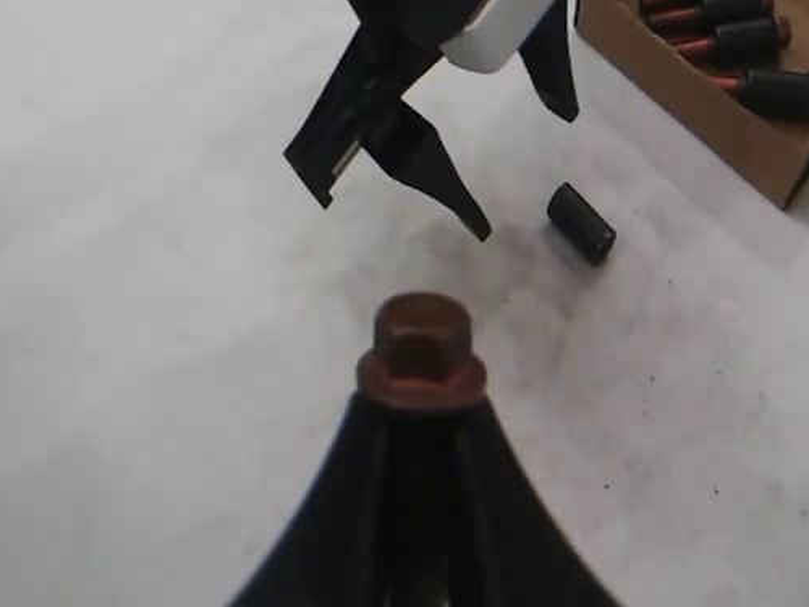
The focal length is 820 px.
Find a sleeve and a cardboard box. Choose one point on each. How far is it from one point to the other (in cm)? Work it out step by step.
Sleeve: pixel (581, 220), depth: about 38.0 cm
Cardboard box: pixel (681, 97), depth: about 41.6 cm
Offset across the image: about 8.5 cm
Depth offset = 41.6 - 38.0 = 3.6 cm
Straight-line distance = sqrt(offset across the image^2 + depth offset^2) = sqrt(8.5^2 + 3.6^2) = 9.2 cm
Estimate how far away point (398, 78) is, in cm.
27.9
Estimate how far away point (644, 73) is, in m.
0.429
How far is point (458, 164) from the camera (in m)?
0.418
